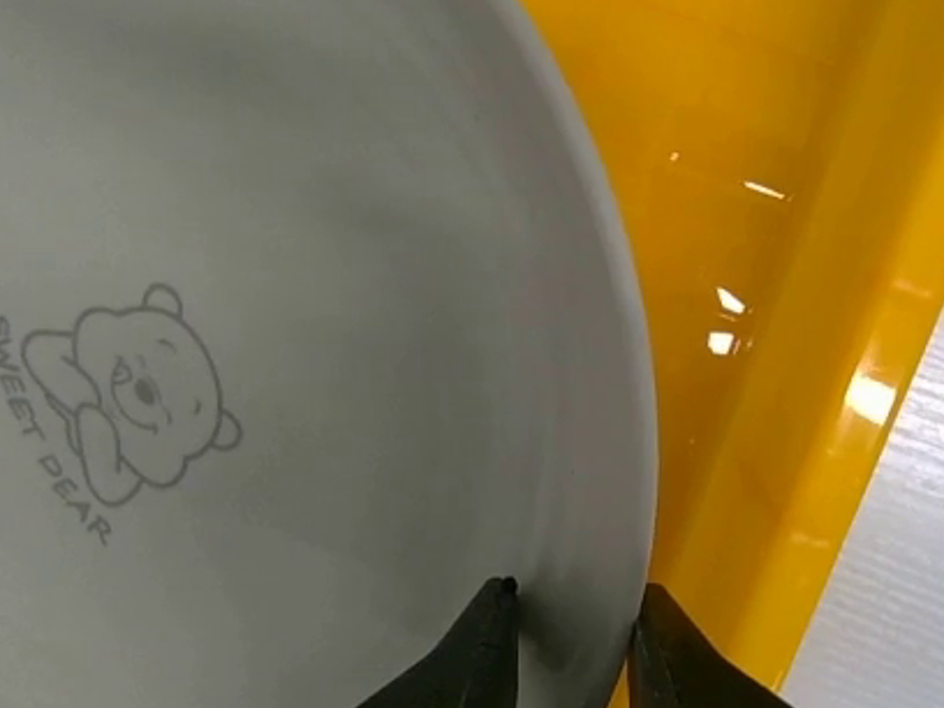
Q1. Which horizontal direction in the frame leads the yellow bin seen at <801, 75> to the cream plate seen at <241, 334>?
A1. left

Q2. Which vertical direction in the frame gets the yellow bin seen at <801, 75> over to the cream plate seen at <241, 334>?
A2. down

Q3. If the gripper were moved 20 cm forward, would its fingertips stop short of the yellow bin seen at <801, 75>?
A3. nope

